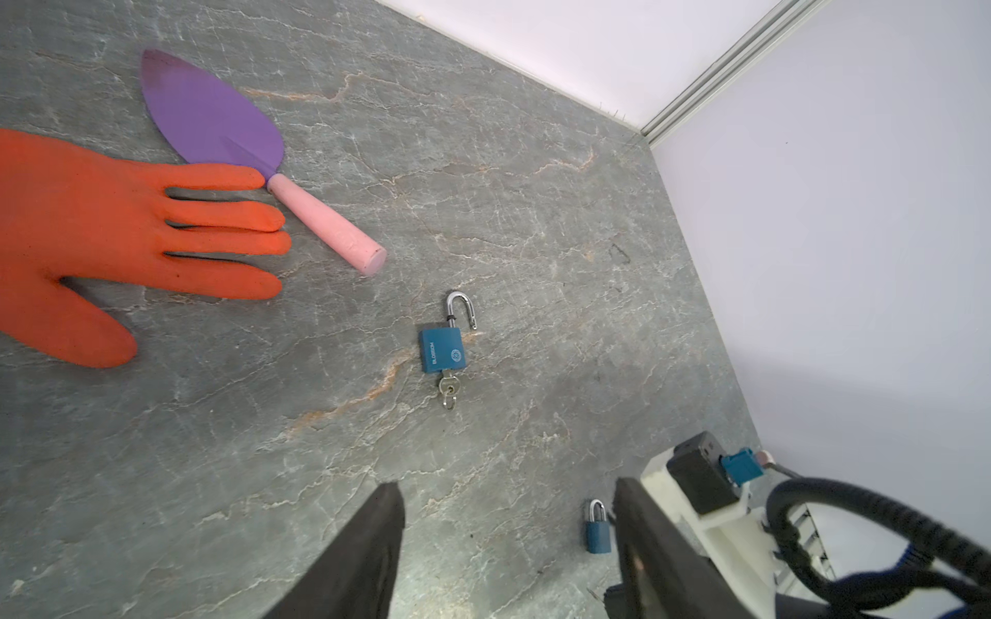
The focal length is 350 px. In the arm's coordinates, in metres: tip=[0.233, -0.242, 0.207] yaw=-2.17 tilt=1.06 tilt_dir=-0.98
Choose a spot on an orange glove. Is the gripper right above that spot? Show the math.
Orange glove: pixel (107, 236)
Going straight down, the gripper lands at: (339, 503)
Offset right in the image: about -0.156 m
Offset up in the image: about 0.129 m
Image right, in the arm's axes = (cos(yaw), sin(yaw)) = (cos(-2.17), sin(-2.17)) = (-0.564, -0.826)
Image up, in the arm's axes = (-sin(yaw), cos(yaw)) = (0.826, -0.564)
Move = offset right * image right + offset up * image up = -0.156 * (-0.564, -0.826) + 0.129 * (0.826, -0.564) = (0.195, 0.056) m
New position = tip + move = (0.233, -0.242) + (0.195, 0.056) = (0.428, -0.186) m
Length of the move = sqrt(0.195^2 + 0.056^2) = 0.203 m
Lined up (within 0.02 m)? 0.203 >= 0.02, so no
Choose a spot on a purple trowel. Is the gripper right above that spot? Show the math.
Purple trowel: pixel (214, 117)
Going straight down, the gripper lands at: (339, 503)
Offset right in the image: about -0.141 m
Offset up in the image: about 0.247 m
Image right, in the arm's axes = (cos(yaw), sin(yaw)) = (cos(-2.17), sin(-2.17)) = (-0.564, -0.826)
Image up, in the arm's axes = (-sin(yaw), cos(yaw)) = (0.826, -0.564)
Move = offset right * image right + offset up * image up = -0.141 * (-0.564, -0.826) + 0.247 * (0.826, -0.564) = (0.284, -0.023) m
New position = tip + move = (0.233, -0.242) + (0.284, -0.023) = (0.517, -0.265) m
Length of the move = sqrt(0.284^2 + (-0.023)^2) = 0.285 m
Lined up (within 0.02 m)? 0.285 >= 0.02, so no
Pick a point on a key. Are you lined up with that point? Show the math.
Key: pixel (449, 388)
Going straight down, the gripper lands at: (339, 503)
Offset right in the image: about 0.072 m
Offset up in the image: about 0.081 m
Image right, in the arm's axes = (cos(yaw), sin(yaw)) = (cos(-2.17), sin(-2.17)) = (-0.564, -0.826)
Image up, in the arm's axes = (-sin(yaw), cos(yaw)) = (0.826, -0.564)
Move = offset right * image right + offset up * image up = 0.072 * (-0.564, -0.826) + 0.081 * (0.826, -0.564) = (0.026, -0.105) m
New position = tip + move = (0.233, -0.242) + (0.026, -0.105) = (0.259, -0.347) m
Length of the move = sqrt(0.026^2 + (-0.105)^2) = 0.108 m
Lined up (within 0.02 m)? 0.108 >= 0.02, so no
